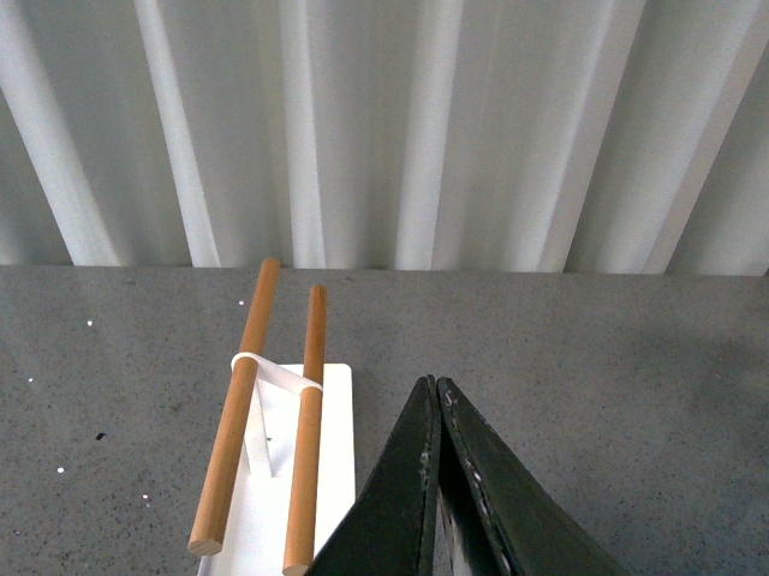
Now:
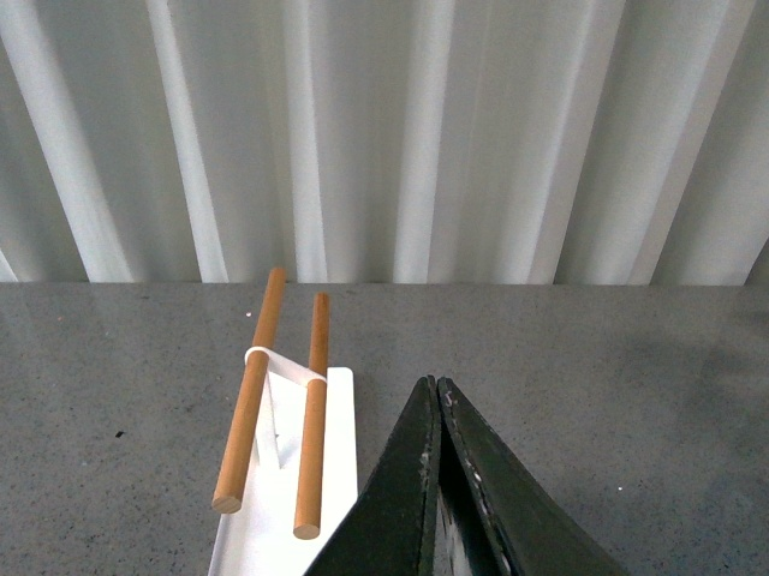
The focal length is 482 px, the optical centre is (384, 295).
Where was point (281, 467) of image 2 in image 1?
[274, 475]
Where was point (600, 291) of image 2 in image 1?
[613, 280]
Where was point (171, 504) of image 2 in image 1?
[154, 516]
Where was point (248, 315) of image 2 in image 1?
[240, 303]
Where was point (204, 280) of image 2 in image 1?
[195, 264]
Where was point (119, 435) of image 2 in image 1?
[100, 436]
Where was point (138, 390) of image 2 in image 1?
[122, 386]
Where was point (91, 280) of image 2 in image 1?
[75, 263]
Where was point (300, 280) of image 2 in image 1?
[297, 265]
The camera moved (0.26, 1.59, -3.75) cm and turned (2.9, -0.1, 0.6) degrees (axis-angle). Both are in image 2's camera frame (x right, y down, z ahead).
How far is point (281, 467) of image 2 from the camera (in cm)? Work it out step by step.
Match in image 1: (274, 475)
Lens distortion: small
With the camera's turn undone = (274, 475) rotated by (-2.9, 0.1, -0.6) degrees = (275, 504)
Shift in y = 504 - 467 = 37 px
Pixels from centre = 504 - 295 = 209 px
Depth = (focal length * move down - pixels from centre * move ahead) / shift = (482 * 1.59 - 209 * (-3.75)) / 37 = (766.38 - (-783.75)) / 37 = 1550.13 / 37 = 41.9 cm
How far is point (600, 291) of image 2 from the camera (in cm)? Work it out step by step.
Match in image 1: (613, 280)
Lens distortion: small
With the camera's turn undone = (613, 280) rotated by (-2.9, 0.1, -0.6) degrees = (614, 302)
Shift in x = 614 - 600 = 14 px
Pixels from centre = 614 - 384 = 230 px
Depth = (focal length * move right - pixels from centre * move ahead) / shift = (482 * 0.26 - 230 * (-3.75)) / 14 = (125.32 - (-862.5)) / 14 = 987.82 / 14 = 70.6 cm
